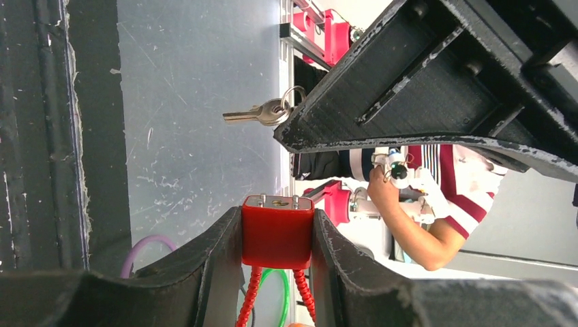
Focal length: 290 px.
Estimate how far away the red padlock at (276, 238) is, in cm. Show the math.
Real size ≈ 3.3 cm
Edges: (275, 268), (278, 196)
Size in the image = √((278 − 275)² + (268 − 196)²) = 72 px
Distance from the camera = focal length × real size ÷ size in the image = 290 × 3.3 ÷ 72 = 13.3 cm
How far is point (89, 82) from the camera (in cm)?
27.5
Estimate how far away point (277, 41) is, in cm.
64.4
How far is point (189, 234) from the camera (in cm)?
40.7
